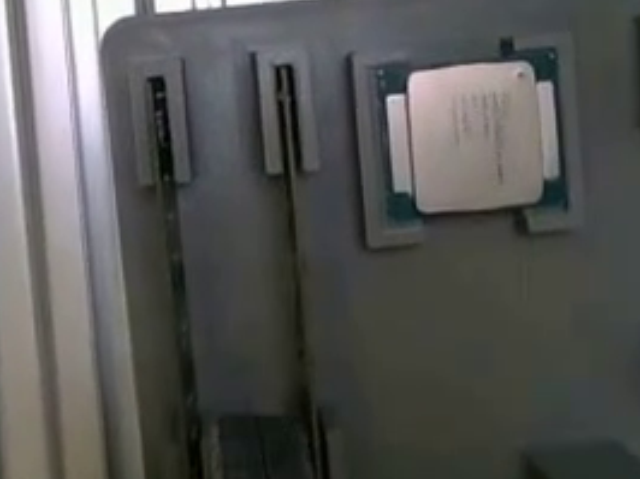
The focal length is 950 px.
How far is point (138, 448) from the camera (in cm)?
30.1
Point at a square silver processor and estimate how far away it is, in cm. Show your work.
Location: (477, 128)
Edges: (471, 66), (479, 210)
Size in the image = √((479 − 471)² + (210 − 66)²) = 144 px
Actual size ≈ 4.2 cm
Distance from the camera = focal length × actual size / size in the image = 950 × 4.2 / 144 = 27.7 cm
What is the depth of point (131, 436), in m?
0.301
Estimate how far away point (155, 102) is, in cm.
26.5
